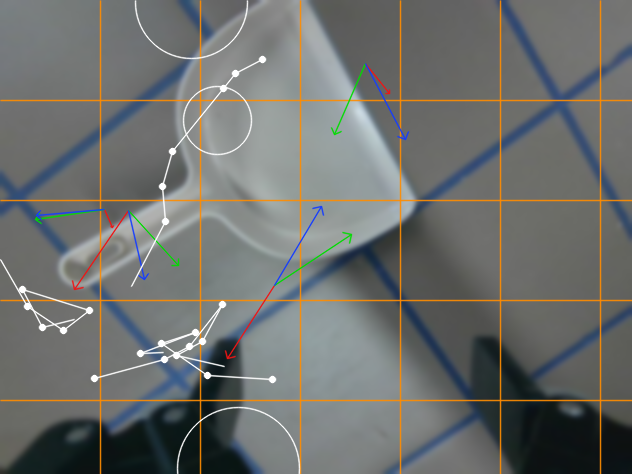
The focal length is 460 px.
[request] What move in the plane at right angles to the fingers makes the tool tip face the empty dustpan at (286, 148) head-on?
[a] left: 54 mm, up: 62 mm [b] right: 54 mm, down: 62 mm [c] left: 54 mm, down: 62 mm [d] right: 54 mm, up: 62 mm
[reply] [a]
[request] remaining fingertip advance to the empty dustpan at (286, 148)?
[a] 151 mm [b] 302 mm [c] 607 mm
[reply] [b]
